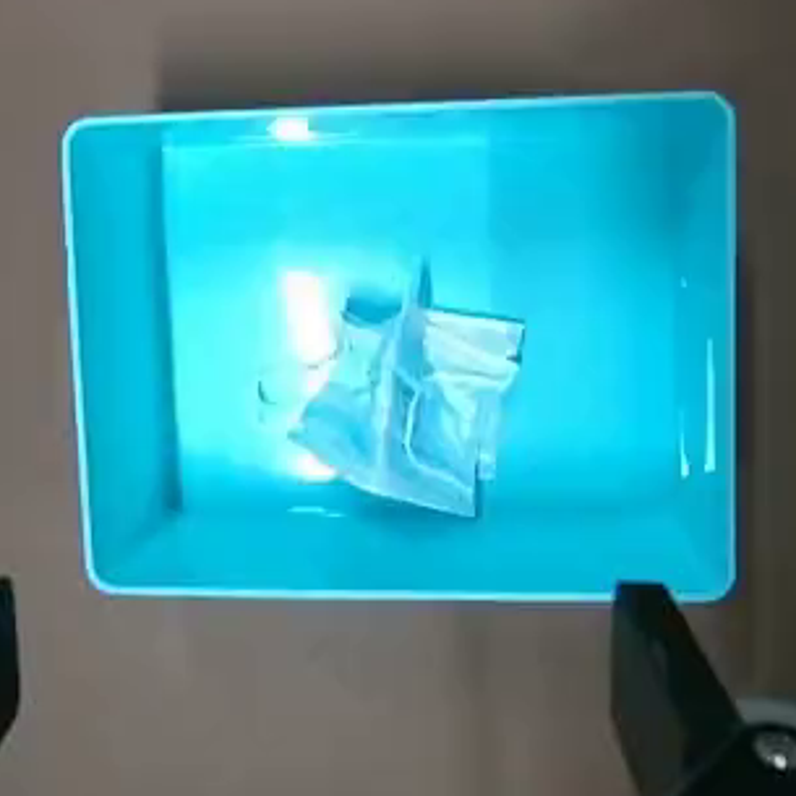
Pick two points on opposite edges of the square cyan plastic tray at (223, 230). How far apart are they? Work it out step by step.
Actual span ≈ 32.6 cm
Edges: (71, 347), (732, 347)
Span in the image = 732 - 71 = 661 px
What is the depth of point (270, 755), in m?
0.619
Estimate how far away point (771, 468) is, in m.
0.572
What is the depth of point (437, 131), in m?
0.578
